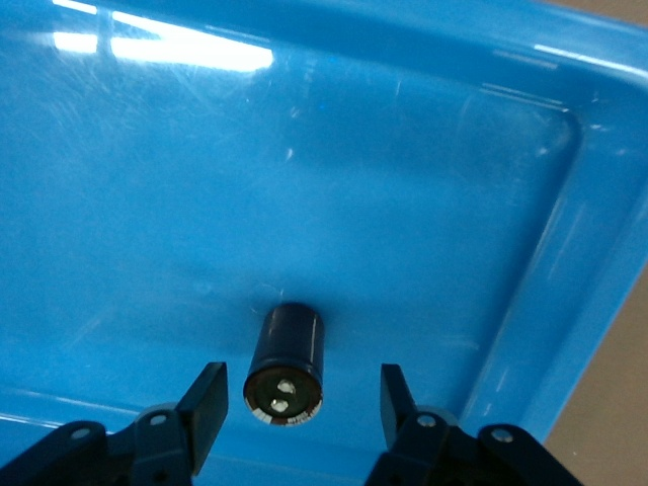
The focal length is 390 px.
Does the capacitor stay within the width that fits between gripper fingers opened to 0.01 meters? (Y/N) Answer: N
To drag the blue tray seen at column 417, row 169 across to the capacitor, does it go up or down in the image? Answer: down
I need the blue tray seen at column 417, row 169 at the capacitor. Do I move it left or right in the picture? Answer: left
